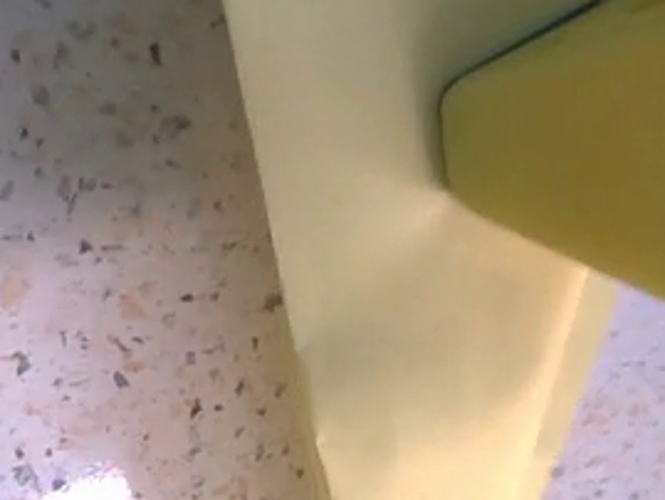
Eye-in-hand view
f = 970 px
| the point at (569,444)/the point at (441,498) farther from lens | the point at (569,444) |
| nearest pick (the point at (169,280), the point at (550,372)) | the point at (550,372) |
| more distant of the point at (196,219) / the point at (579,179) | the point at (196,219) |
| camera range to the point at (28,357) | 15 cm |
| d(the point at (579,179), the point at (569,444)) | 14 cm |
